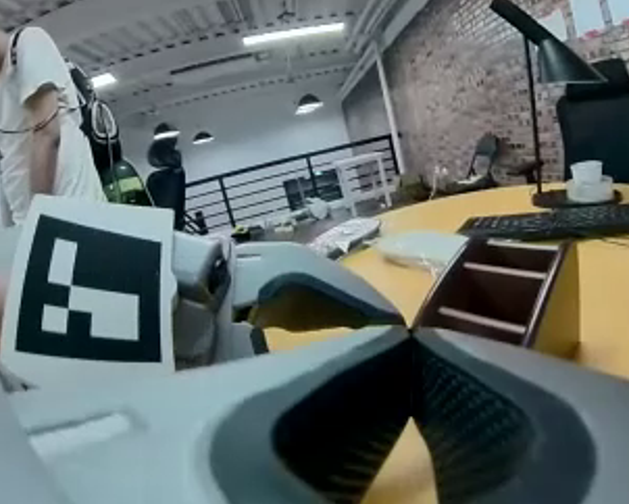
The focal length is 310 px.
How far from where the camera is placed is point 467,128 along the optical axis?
2707mm

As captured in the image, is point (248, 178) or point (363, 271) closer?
point (363, 271)

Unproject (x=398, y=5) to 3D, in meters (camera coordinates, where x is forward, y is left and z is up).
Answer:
(3.147, -0.917, 3.169)

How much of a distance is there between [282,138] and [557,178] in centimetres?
398.2

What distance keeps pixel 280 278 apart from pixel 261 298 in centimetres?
1.7

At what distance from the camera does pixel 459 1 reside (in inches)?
79.75

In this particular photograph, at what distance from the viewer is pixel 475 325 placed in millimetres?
229

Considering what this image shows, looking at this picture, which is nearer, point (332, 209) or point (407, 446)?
point (407, 446)

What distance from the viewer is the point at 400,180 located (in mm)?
4498

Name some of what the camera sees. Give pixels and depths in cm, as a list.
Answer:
- organizer [505, 288]: 24.3 cm

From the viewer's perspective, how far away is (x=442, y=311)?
10.15 inches

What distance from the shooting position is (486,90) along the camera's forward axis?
2.184 m

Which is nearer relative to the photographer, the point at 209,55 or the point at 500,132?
the point at 500,132

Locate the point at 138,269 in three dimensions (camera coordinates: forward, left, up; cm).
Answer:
(13.5, 7.4, -1.0)

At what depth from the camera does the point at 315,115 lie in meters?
4.656

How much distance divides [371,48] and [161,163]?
12.858 ft

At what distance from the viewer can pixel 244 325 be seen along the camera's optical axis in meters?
0.172

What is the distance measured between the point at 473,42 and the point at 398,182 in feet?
8.366
